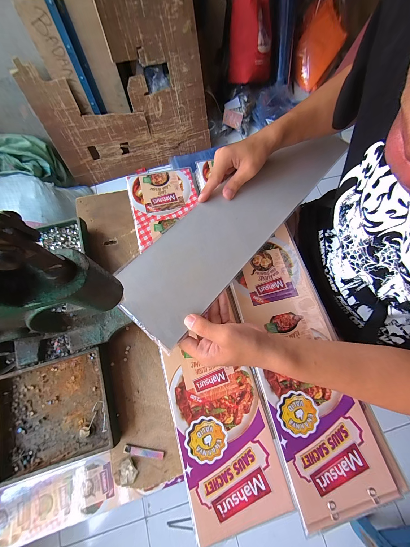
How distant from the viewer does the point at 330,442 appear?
0.933ft

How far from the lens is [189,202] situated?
1.389 feet

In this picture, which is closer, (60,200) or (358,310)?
(358,310)

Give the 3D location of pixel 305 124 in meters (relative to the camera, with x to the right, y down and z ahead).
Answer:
(0.177, -0.263, 0.377)

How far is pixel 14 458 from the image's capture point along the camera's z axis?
27.9cm

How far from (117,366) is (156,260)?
0.575 ft

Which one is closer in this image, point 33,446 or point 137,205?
point 33,446

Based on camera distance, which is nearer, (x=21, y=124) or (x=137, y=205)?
(x=137, y=205)

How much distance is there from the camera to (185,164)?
129.5 centimetres

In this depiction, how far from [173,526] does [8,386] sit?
1.00m

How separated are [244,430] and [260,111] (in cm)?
174.5

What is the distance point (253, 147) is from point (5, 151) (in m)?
1.27

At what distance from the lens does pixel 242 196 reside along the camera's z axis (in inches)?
14.83

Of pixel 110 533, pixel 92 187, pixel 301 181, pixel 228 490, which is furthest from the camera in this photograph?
pixel 92 187

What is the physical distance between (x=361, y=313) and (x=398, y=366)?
0.15m

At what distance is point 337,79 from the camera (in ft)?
1.21

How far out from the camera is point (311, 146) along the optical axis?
0.46 m

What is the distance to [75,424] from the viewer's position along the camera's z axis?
0.29 m

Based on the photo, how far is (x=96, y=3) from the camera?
0.82m

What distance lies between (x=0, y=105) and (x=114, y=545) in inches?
76.90

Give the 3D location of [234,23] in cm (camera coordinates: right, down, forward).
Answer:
(17.2, -147.4, 125.8)

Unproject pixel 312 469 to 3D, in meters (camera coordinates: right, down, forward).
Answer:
(0.137, 0.249, 0.271)

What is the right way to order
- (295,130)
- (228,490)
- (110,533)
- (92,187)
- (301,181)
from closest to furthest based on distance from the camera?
(228,490) → (295,130) → (301,181) → (110,533) → (92,187)
